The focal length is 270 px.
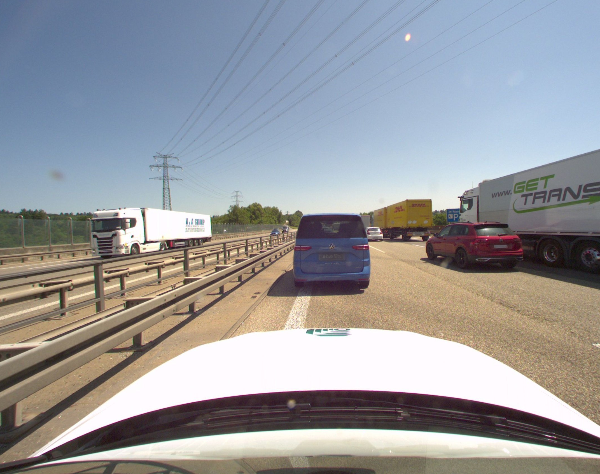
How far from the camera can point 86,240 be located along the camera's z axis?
29.8 metres

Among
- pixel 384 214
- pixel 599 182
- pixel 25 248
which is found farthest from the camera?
pixel 384 214

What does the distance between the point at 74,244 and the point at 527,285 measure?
112 feet

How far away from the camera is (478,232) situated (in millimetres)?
8435

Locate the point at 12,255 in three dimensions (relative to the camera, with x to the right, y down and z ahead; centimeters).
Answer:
(-2151, 128, 2276)

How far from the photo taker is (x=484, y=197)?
12435 millimetres

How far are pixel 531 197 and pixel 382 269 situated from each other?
21.3ft

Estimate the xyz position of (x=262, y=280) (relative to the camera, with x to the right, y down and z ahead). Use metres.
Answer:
(-0.98, 1.16, 7.63)

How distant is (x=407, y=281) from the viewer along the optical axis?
720 centimetres

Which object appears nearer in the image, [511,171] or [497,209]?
[511,171]

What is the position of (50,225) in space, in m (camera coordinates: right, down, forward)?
(-21.36, -1.04, 25.66)

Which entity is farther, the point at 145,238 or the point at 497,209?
the point at 145,238

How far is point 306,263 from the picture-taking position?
6.30 metres

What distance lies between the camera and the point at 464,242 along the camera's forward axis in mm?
8844

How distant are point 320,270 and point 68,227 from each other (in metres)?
30.7

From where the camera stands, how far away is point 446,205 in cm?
3393

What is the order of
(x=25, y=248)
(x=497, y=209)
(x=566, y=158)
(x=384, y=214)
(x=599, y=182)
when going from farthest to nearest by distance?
(x=384, y=214), (x=25, y=248), (x=497, y=209), (x=566, y=158), (x=599, y=182)

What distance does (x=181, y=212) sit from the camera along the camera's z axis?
3067cm

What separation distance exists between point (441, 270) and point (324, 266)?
16.2ft

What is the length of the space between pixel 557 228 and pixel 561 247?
2.06 ft

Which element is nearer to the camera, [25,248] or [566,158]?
[566,158]

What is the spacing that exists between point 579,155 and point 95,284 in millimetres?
13408

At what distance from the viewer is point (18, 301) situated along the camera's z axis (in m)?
4.75
